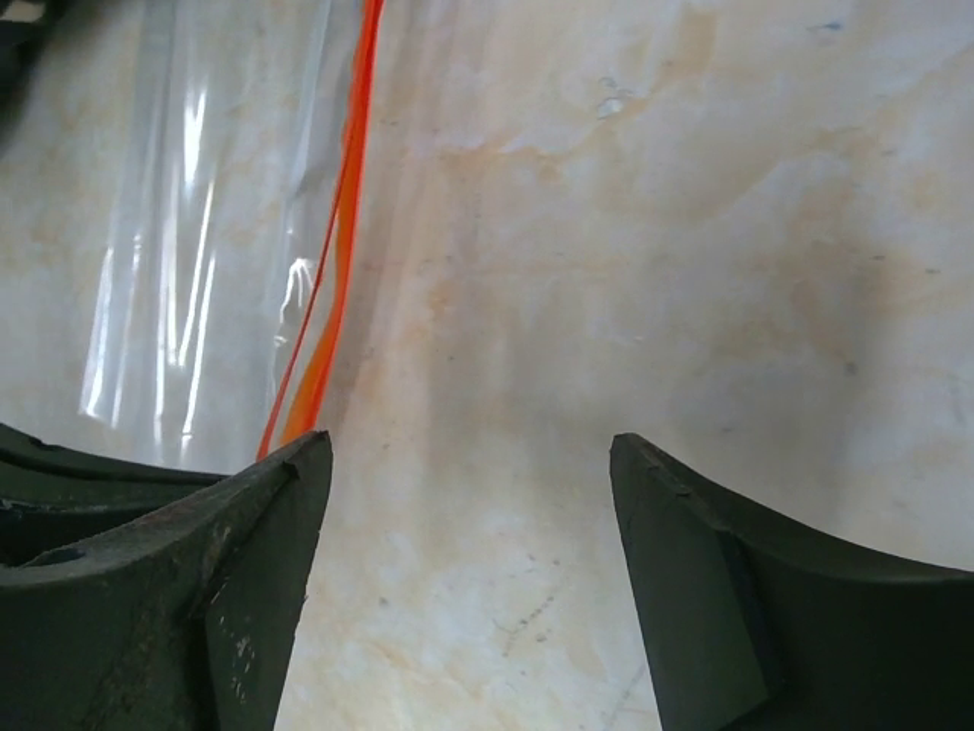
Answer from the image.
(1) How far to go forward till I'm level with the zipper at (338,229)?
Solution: approx. 12.6 cm
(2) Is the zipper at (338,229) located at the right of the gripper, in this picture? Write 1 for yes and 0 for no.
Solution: 0
